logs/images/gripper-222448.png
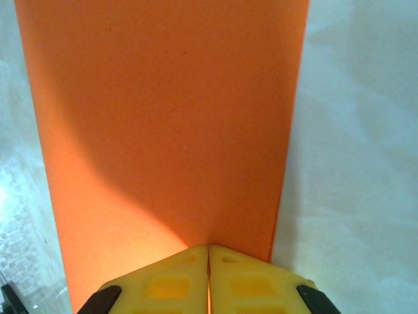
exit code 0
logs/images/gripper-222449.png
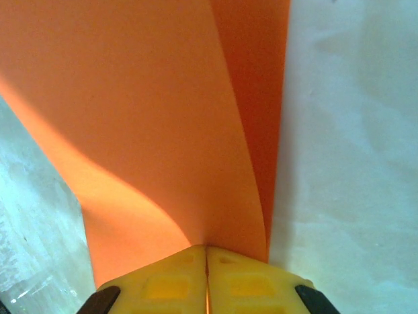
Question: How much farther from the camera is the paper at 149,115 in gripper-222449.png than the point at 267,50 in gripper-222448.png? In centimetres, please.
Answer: 2.3

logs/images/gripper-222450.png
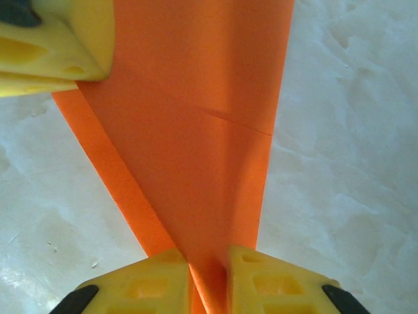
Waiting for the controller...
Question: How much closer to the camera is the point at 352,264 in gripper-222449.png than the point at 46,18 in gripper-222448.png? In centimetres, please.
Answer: 5.4

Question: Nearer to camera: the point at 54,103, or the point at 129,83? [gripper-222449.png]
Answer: point at 129,83

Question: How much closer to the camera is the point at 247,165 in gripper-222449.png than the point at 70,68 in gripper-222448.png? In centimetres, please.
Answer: 4.5

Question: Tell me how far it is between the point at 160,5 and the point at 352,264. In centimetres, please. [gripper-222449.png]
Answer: 8.1

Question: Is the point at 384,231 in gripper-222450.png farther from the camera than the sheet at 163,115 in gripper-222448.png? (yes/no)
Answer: Yes.

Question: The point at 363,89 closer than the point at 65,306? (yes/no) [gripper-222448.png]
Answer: Yes.

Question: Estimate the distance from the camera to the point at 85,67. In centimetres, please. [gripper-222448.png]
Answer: 10.8

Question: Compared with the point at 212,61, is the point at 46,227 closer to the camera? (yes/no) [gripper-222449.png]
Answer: No.

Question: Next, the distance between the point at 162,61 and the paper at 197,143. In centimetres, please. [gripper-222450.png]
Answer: 3.9

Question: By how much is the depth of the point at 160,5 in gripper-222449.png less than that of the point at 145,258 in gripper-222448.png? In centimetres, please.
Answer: 4.9

